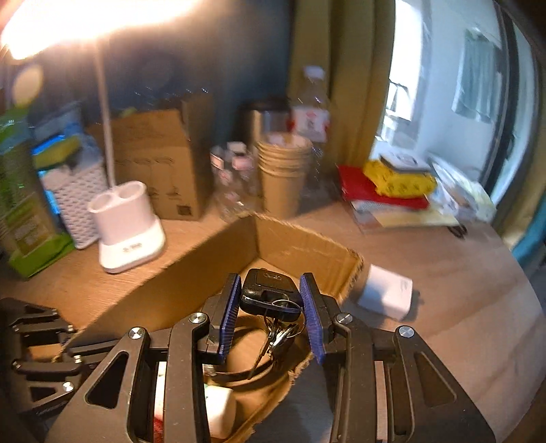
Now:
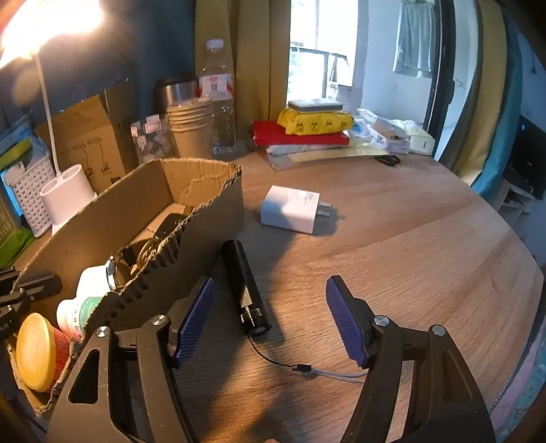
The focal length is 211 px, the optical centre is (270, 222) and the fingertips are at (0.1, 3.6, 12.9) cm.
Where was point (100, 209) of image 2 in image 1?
[181, 268]
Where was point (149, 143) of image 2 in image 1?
[237, 181]
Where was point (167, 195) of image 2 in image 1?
[253, 249]
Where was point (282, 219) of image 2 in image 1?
[379, 306]
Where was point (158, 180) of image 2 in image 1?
[249, 236]
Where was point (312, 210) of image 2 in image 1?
[407, 301]
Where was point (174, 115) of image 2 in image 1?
[268, 154]
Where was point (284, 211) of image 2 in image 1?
[384, 300]
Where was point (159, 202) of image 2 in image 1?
[245, 256]
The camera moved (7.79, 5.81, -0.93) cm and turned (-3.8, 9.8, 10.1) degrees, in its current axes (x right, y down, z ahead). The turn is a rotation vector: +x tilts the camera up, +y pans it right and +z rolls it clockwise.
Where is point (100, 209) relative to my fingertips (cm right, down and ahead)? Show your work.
In image 1: (181, 268)
Lens distortion: too large to triangulate
Estimated depth ~ 16.4 cm
Right of the camera ~ -17.4 cm
Down from the camera ~ -1.3 cm
From the fingertips = (right, down, depth) - fingertips = (-17.4, -1.3, 16.4) - (0.1, 3.6, 12.9) = (-17.5, -4.9, 3.5) cm
Would closing now pinch that exact spot? no
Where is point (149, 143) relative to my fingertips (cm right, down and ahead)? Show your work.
In image 1: (237, 181)
Lens distortion: too large to triangulate
Estimated depth ~ 25.7 cm
Right of the camera ~ -17.6 cm
Down from the camera ~ -11.6 cm
From the fingertips = (right, down, depth) - fingertips = (-17.6, -11.6, 25.7) - (0.1, 3.6, 12.9) = (-17.7, -15.2, 12.8) cm
Would closing now pinch that exact spot? no
